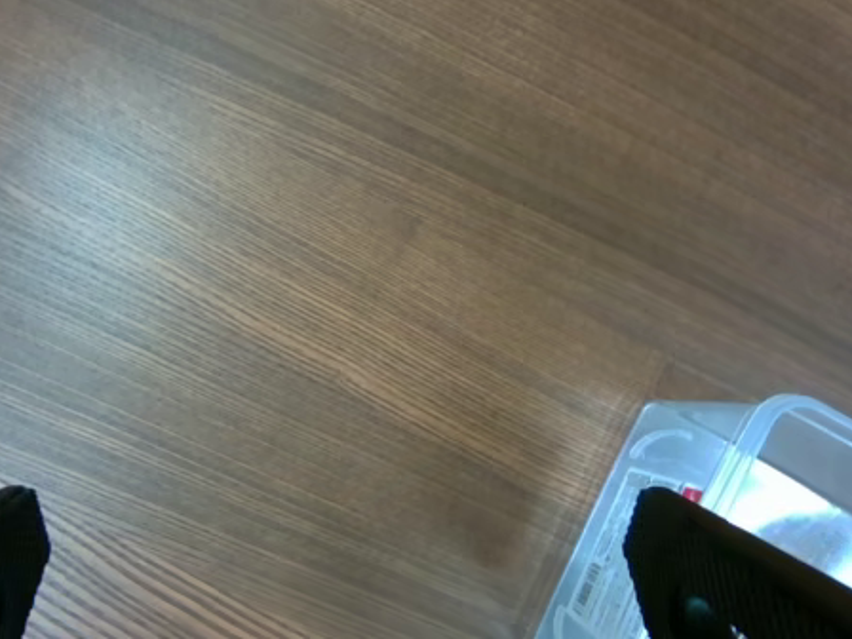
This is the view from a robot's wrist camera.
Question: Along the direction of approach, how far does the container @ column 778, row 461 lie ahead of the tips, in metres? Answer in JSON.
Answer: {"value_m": 0.207}

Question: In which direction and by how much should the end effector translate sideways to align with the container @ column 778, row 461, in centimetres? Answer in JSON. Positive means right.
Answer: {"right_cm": 25.3}

